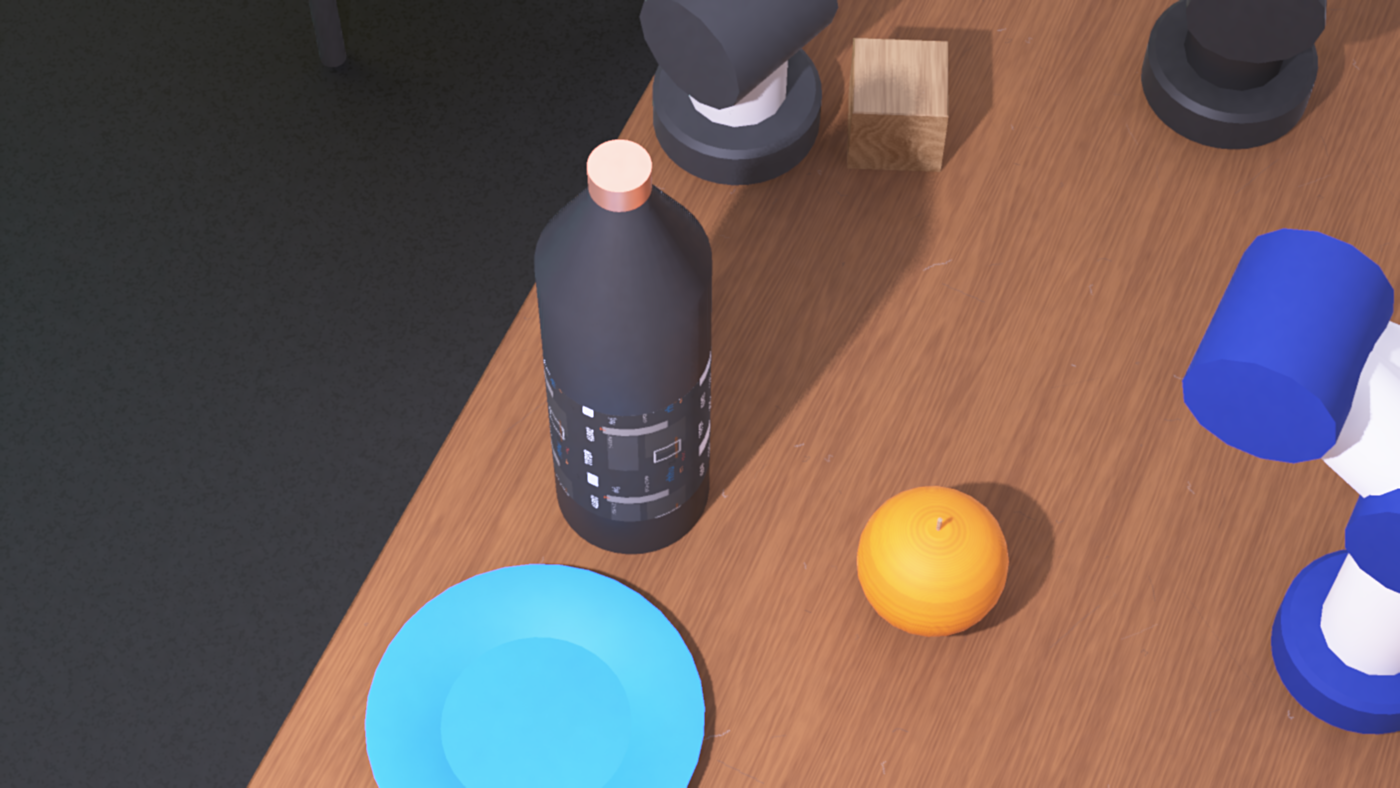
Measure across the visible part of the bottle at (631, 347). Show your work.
Real span ≈ 8.5 cm
Endpoints: (542, 347), (710, 347)
Apparent span = 710 - 542 = 168 px
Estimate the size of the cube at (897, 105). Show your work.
Real span ≈ 7.9 cm
Endpoints: (895, 169), (900, 40)
Apparent span = sqrt((900 - 895)^2 + (169 - 40)^2) = 129 px
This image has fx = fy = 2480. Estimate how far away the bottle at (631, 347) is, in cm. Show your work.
Depth = focal length * real span / apparent span = 2480 * 8.5 / 168 = 125.5 cm
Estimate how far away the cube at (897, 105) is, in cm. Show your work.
Depth = focal length * real span / apparent span = 2480 * 7.9 / 129 = 151.9 cm
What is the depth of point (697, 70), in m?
1.46
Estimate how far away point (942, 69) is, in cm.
150.5
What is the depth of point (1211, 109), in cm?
151.9
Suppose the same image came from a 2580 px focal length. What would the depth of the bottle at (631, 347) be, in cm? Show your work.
Depth = focal length * real span / apparent span = 2580 * 8.5 / 168 = 130.5 cm
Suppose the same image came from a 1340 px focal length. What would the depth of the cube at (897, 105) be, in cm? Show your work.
Depth = focal length * real span / apparent span = 1340 * 7.9 / 129 = 82.1 cm
